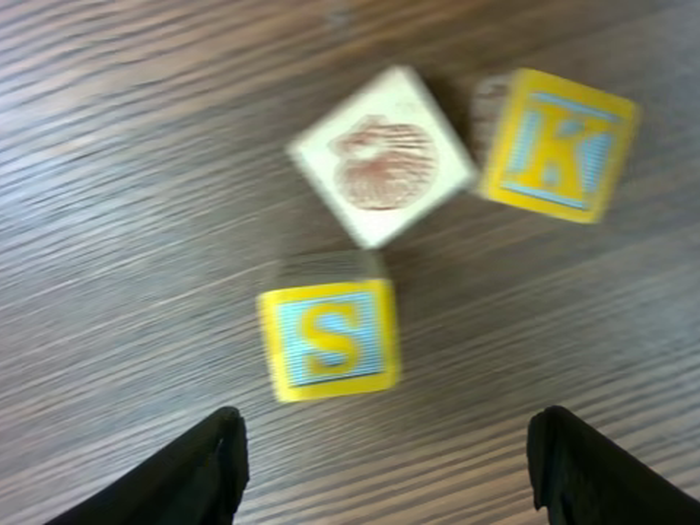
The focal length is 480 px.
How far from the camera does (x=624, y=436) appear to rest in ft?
0.525

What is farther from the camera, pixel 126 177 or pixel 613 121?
pixel 126 177

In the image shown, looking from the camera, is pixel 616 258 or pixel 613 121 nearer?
pixel 613 121

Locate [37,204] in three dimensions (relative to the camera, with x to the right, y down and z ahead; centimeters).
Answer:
(-8.4, -1.6, 13.6)

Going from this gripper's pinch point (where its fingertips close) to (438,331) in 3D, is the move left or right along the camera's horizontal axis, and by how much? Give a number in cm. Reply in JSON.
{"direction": "right", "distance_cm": 1.9}

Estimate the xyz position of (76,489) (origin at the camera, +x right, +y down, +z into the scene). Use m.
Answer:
(-0.088, 0.073, 0.161)

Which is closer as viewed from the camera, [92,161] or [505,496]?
[92,161]

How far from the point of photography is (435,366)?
151mm

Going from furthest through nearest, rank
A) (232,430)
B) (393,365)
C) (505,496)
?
(505,496) → (393,365) → (232,430)

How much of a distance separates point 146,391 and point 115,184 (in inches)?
2.49

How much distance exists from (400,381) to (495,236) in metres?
0.055

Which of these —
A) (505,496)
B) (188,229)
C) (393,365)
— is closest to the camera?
(393,365)

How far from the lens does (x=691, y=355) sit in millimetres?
152

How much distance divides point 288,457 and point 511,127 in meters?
0.124

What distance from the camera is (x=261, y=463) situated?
0.160 metres

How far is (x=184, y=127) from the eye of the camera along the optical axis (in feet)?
0.430

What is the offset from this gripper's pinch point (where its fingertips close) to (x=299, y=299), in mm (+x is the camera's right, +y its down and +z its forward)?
(-20, -25, 18)

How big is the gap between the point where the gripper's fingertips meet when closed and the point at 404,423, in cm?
6.6

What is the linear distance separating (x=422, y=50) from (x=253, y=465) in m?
0.139

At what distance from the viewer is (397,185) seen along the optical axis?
10.5 cm

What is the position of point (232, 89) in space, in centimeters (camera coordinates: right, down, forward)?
(-3.1, -4.6, 12.8)

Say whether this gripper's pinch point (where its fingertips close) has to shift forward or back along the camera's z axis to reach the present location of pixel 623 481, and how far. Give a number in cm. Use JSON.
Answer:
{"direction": "back", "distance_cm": 3.5}

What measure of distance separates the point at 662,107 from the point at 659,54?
0.58 inches

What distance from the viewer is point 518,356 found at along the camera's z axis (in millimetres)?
151

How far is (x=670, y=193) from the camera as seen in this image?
0.448 feet

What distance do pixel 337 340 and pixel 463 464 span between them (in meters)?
0.082

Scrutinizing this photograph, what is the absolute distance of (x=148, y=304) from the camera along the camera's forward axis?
144mm
